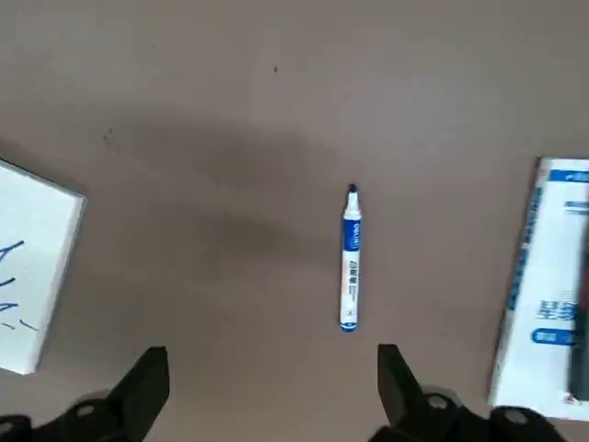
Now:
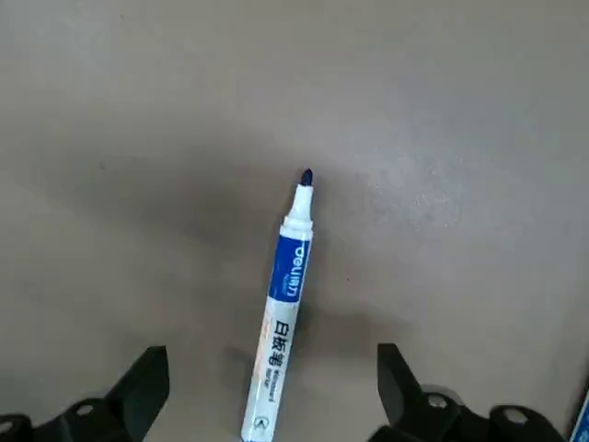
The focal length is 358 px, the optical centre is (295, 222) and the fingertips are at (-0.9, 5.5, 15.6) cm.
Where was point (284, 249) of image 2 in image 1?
[348, 225]
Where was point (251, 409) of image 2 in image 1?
[345, 305]
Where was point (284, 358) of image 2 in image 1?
[356, 280]
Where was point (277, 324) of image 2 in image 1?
[350, 262]
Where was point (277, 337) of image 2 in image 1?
[351, 269]
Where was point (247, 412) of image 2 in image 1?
[342, 307]
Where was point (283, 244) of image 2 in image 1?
[347, 223]
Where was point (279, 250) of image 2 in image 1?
[344, 227]
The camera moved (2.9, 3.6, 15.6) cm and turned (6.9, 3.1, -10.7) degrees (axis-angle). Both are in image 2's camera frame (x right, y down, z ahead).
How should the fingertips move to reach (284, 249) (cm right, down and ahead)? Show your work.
In image 1: (348, 225)
Lens distortion: small
Corrected for the turn = (348, 225) rotated by (-6.9, -3.1, 10.7) degrees = (323, 276)
Parallax in x = 323 − 284 = 39 px
Pixels from centre = 323 − 295 = 28 px
Depth = (focal length × move right − pixels from centre × move ahead) / parallax = (358 × 2.9 − 28 × 15.6) / 39 = (1038.2 − 436.8) / 39 = 601.4 / 39 = 15.4 cm
Right of the camera = (x − centre x) × depth / focal length = (284 − 295) × 15.4 / 358 = -0.5 cm
Down from the camera = (y − centre y) × depth / focal length = (249 − 222) × 15.4 / 358 = 1.2 cm
From the fingertips = (right, down, depth) − fingertips = (-0.5, 1.2, 15.4) − (-0.9, 5.5, 15.6) = (0.4, -4.3, -0.2) cm
Between the fingers? no
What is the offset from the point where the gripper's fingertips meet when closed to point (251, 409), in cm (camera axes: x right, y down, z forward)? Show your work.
In image 1: (345, 305)
Lens distortion: small
Corrected for the turn = (345, 305) rotated by (-6.9, -3.1, 10.7) degrees = (306, 358)
Parallax in x = 306 − 251 = 55 px
Pixels from centre = 306 − 295 = 11 px
Depth = (focal length × move right − pixels from centre × move ahead) / parallax = (358 × 2.9 − 11 × 15.6) / 55 = (1038.2 − 171.6) / 55 = 866.6 / 55 = 15.8 cm
Right of the camera = (x − centre x) × depth / focal length = (251 − 295) × 15.8 / 358 = -1.9 cm
Down from the camera = (y − centre y) × depth / focal length = (409 − 222) × 15.8 / 358 = 8.3 cm
From the fingertips = (right, down, depth) − fingertips = (-1.9, 8.3, 15.8) − (-0.9, 5.5, 15.6) = (-1.0, 2.8, 0.2) cm
Between the fingers? no
